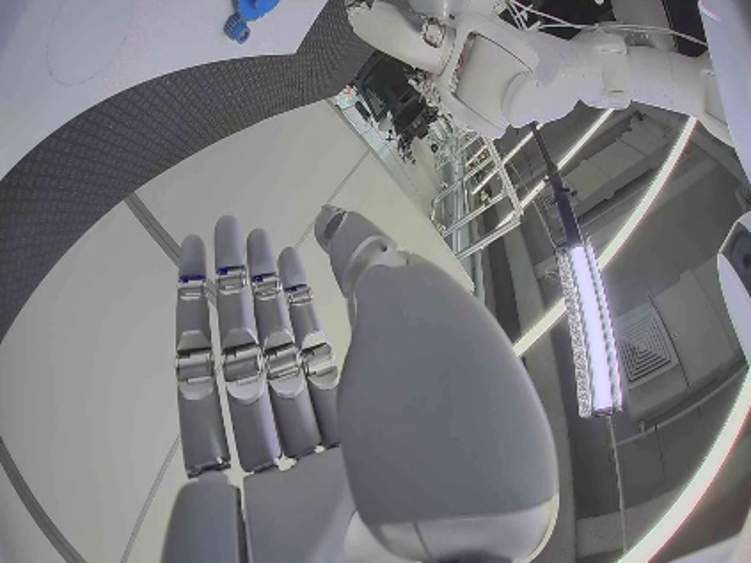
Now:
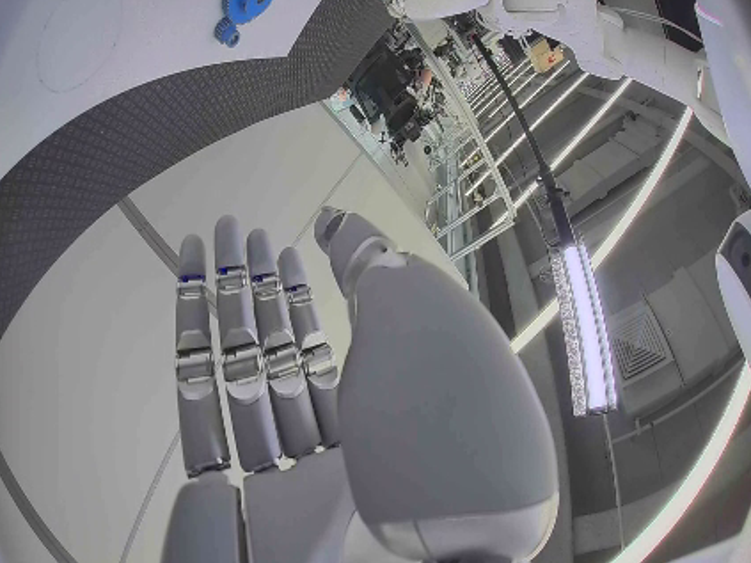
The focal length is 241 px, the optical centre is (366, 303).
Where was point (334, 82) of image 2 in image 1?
[340, 80]
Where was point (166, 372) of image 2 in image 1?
[169, 369]
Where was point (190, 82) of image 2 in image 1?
[200, 78]
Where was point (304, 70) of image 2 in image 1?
[311, 67]
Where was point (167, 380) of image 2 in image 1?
[170, 378]
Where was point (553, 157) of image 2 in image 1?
[560, 156]
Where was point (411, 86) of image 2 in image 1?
[417, 83]
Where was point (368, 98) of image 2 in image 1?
[375, 96]
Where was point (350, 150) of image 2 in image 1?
[357, 147]
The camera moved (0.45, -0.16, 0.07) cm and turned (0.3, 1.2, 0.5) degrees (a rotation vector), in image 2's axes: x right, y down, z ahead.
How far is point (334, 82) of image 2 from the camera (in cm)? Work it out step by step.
Same point in image 1: (340, 80)
Lens distortion: too large to triangulate
Estimated depth ≈ 58.9 cm
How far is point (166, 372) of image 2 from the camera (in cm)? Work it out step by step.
Same point in image 1: (169, 369)
Lens distortion: too large to triangulate
Estimated depth ≈ 87.0 cm
